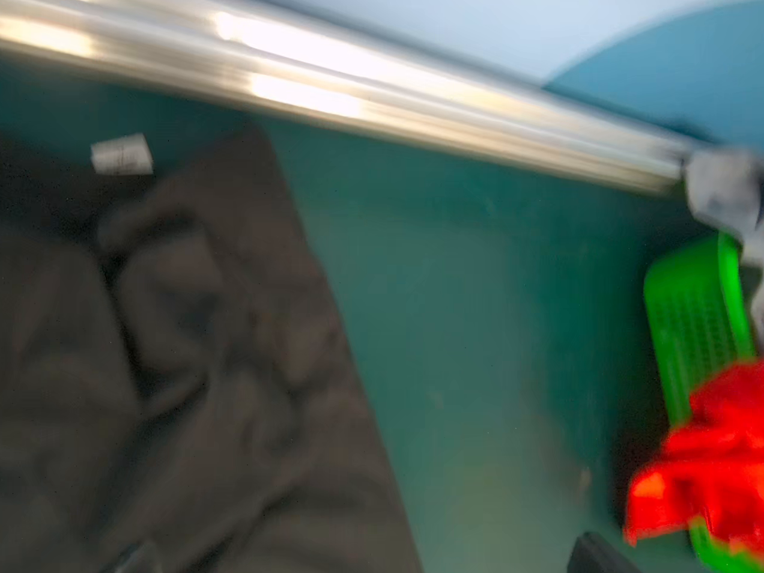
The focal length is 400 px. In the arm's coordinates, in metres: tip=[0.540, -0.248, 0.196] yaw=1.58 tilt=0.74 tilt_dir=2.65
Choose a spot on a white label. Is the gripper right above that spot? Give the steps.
White label: pixel (121, 154)
Going straight down, the gripper lands at: (244, 436)
Offset right in the image ≈ -0.081 m
Offset up in the image ≈ 0.158 m
Image right, in the arm's axes = (cos(yaw), sin(yaw)) = (cos(1.58), sin(1.58)) = (-0.009, 1.000)
Image up, in the arm's axes = (-sin(yaw), cos(yaw)) = (-1.000, -0.009)
Move = offset right × image right + offset up × image up = -0.081 × (-0.009, 1.000) + 0.158 × (-1.000, -0.009) = (-0.157, -0.082) m
Goal = tip + move = (0.540, -0.248) + (-0.157, -0.082) = (0.383, -0.330) m
Length of the move = √((-0.157)² + (-0.082)²) = 0.177 m
Lined up (within 0.02 m)? 0.177 ≥ 0.02, so no
